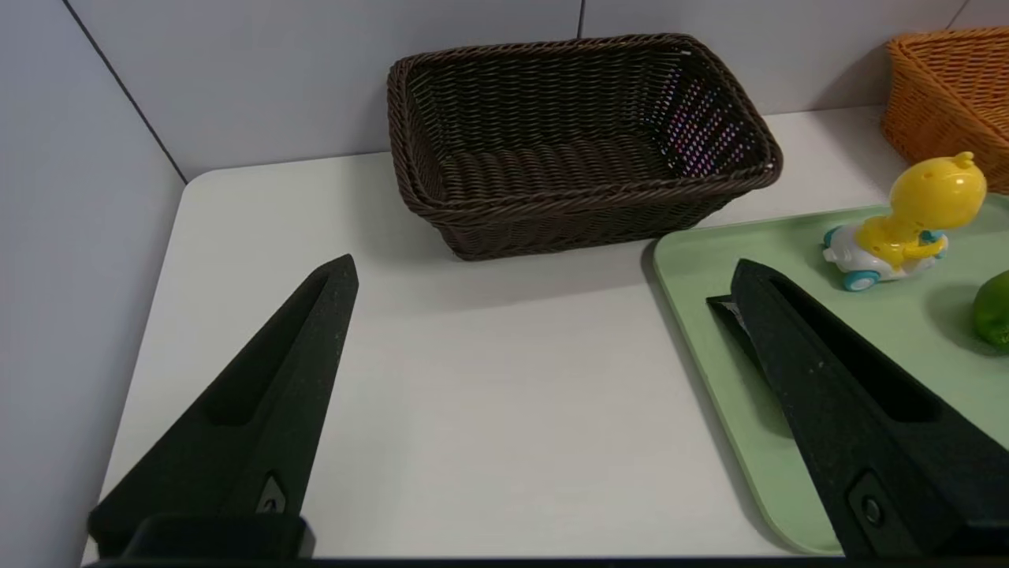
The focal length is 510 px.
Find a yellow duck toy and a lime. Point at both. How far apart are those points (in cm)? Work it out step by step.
Yellow duck toy: at (887, 247), depth ≈ 40.3 cm
Lime: at (993, 294), depth ≈ 38.4 cm
Difference across the image ≈ 7.6 cm
Depth difference = 40.3 − 38.4 = 1.9 cm
Straight-line distance = √(difference across the image² + depth difference²) = √(7.6² + 1.9²) = 7.8 cm
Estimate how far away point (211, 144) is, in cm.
49.5
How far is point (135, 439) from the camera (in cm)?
35.7
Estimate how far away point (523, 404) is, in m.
0.375
